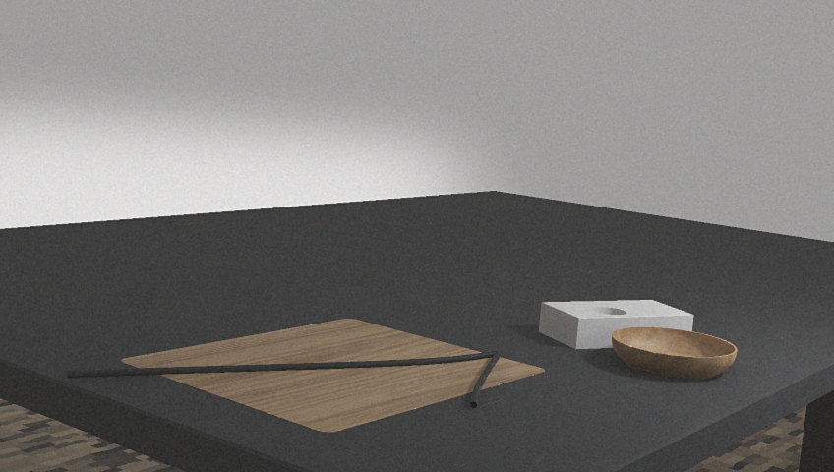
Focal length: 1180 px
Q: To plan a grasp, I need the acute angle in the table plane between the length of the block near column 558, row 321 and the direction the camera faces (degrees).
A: 65
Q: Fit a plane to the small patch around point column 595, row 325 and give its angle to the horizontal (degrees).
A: 90
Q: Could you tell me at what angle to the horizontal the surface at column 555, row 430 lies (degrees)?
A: 0
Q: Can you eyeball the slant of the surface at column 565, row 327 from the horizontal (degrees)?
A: 90
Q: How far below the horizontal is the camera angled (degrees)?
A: 9
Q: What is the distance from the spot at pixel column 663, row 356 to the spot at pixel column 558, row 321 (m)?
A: 0.13
